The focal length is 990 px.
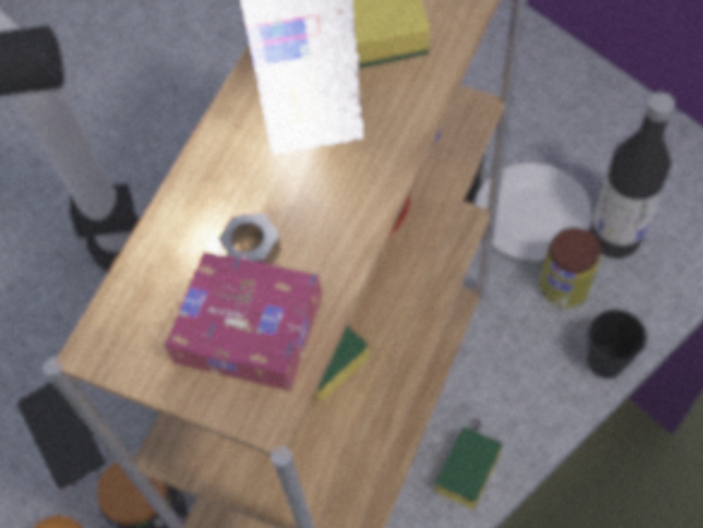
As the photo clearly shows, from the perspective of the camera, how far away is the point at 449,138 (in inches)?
40.15

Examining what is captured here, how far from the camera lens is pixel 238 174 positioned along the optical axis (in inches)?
29.54

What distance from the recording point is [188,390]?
0.662 meters

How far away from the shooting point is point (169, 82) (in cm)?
164.5

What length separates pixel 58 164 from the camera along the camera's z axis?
1.247 m

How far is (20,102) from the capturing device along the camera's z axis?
44.64 inches

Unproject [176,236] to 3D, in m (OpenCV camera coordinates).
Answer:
(-0.128, -0.020, 0.725)

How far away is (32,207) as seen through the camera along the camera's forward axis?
60.36 inches

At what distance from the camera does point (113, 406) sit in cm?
135.6

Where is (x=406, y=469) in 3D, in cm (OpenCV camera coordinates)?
(7.2, 26.8, 127.9)

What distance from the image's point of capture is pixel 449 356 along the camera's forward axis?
4.454 feet

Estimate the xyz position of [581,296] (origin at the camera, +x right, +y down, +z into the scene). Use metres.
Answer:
(0.320, 0.045, 1.367)
